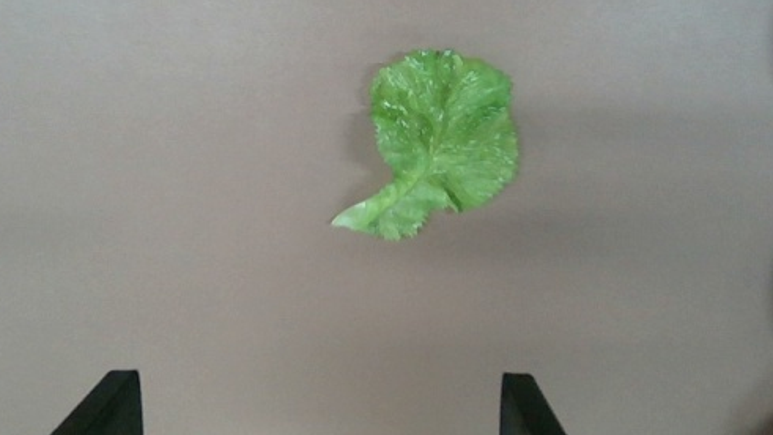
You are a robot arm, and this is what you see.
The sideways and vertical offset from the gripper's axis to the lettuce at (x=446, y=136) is 0.076 m to the right and 0.066 m up.
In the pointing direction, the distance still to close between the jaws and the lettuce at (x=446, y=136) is 0.307 m.
